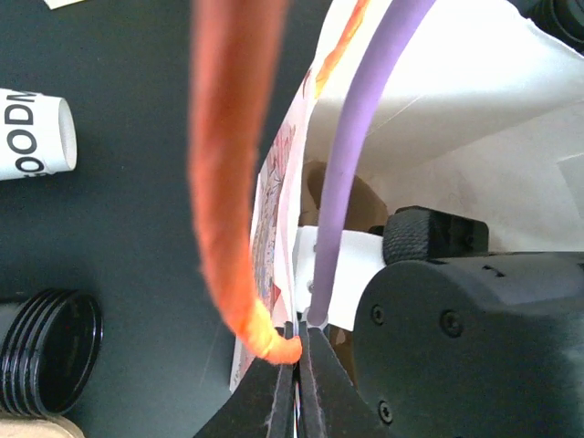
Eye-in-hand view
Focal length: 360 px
<question>between the surface at <164, 153> and the surface at <386, 317> which is further from camera</question>
<answer>surface at <164, 153></answer>
<question>between the surface at <463, 296> and the surface at <191, 343> which is further from camera</question>
<answer>surface at <191, 343></answer>
<question>between the surface at <169, 322> and the surface at <455, 401> which is further from camera</question>
<answer>surface at <169, 322></answer>
<question>How far do you reckon the surface at <386, 317> is from the surface at <164, 153>, in cm? Number only.</question>
<answer>31.0</answer>
<question>Say whether the surface at <294, 68> is located less than 90 cm from the camera that shot this.</question>
<answer>Yes.</answer>
